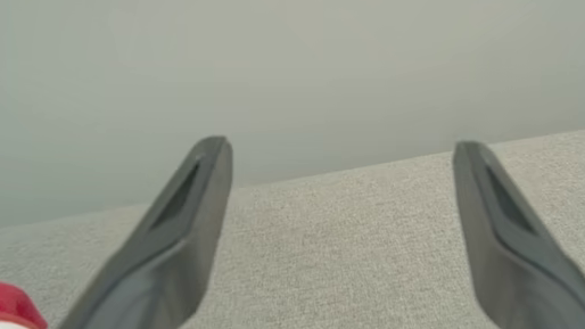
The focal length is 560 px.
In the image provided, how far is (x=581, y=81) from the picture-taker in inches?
22.83

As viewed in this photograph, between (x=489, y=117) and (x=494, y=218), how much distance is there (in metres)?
0.555

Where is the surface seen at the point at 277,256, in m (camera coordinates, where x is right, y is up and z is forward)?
(-0.009, -0.057, 0.357)

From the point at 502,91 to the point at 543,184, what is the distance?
23.2 cm

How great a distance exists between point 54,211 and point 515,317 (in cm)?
70.0

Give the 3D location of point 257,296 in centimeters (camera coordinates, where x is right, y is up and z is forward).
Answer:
(-1.9, -7.4, 32.6)

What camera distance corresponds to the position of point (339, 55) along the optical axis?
0.579 m

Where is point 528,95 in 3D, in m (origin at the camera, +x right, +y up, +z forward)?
(0.256, 0.075, 0.591)

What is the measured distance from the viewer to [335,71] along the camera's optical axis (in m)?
0.589

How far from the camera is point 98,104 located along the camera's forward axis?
62.3cm

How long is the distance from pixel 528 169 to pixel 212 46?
33.7 centimetres

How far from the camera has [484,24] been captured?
0.554 meters

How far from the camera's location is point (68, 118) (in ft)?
2.084

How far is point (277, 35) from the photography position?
0.572m

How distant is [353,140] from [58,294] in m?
0.361

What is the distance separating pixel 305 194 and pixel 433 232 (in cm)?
11.1

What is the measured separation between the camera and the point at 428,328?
285 mm

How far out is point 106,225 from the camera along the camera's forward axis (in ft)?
1.426
